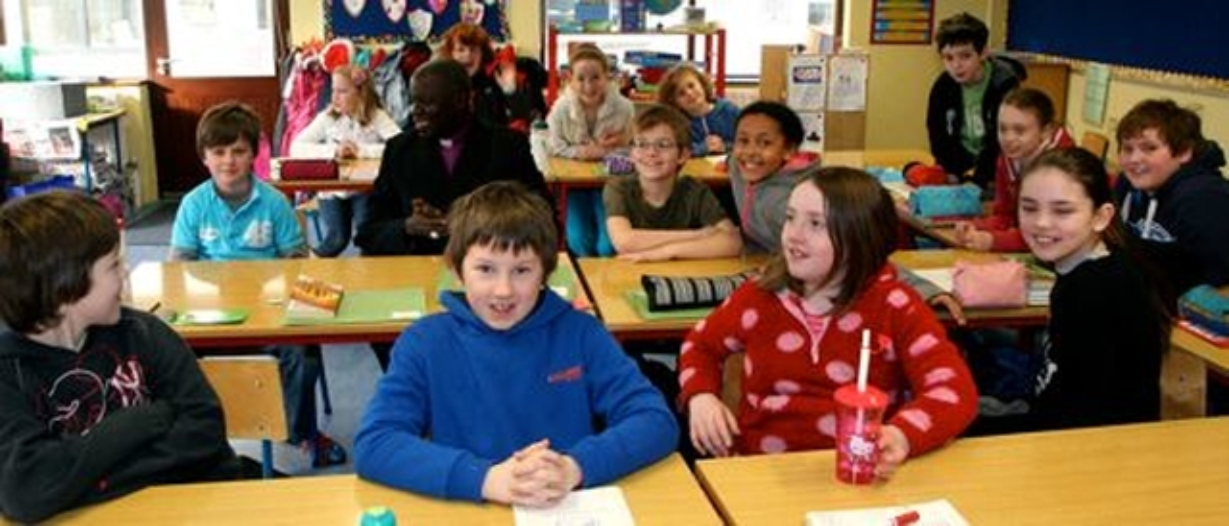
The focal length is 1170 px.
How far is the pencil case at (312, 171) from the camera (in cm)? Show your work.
Edge pixels: (278, 169), (338, 169)
True span ≈ 25.7 cm
Apparent span = 338 − 278 = 60 px
Distance from the camera = focal length × true span ÷ apparent span = 1170 × 25.7 ÷ 60 = 501.1 cm
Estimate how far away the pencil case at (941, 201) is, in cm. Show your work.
Edge pixels: (909, 203), (982, 199)
True span ≈ 26.5 cm
Apparent span = √((982 − 909)² + (203 − 199)²) = 73 px
Distance from the camera = focal length × true span ÷ apparent span = 1170 × 26.5 ÷ 73 = 424.7 cm
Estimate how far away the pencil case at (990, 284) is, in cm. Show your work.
Edge pixels: (952, 284), (1029, 283)
True span ≈ 20.2 cm
Apparent span = √((1029 − 952)² + (284 − 283)²) = 77 px
Distance from the camera = focal length × true span ÷ apparent span = 1170 × 20.2 ÷ 77 = 306.9 cm
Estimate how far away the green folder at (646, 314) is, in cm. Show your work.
Edge pixels: (626, 294), (708, 314)
True span ≈ 21.6 cm
Apparent span = √((708 − 626)² + (314 − 294)²) = 84 px
Distance from the camera = focal length × true span ÷ apparent span = 1170 × 21.6 ÷ 84 = 300.9 cm
